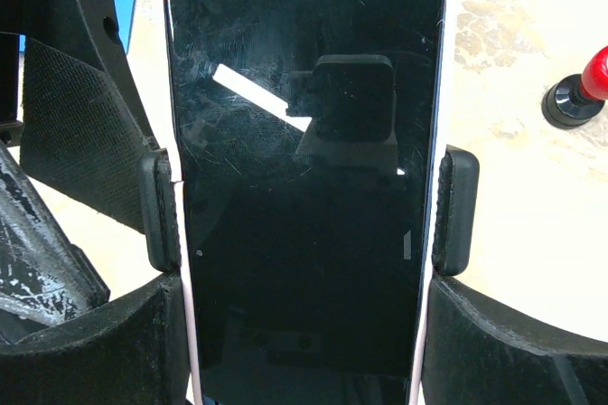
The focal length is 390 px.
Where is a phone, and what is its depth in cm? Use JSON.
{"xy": [306, 76], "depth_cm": 10.2}
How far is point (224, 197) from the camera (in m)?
0.111
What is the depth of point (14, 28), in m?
0.127
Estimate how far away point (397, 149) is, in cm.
10.4
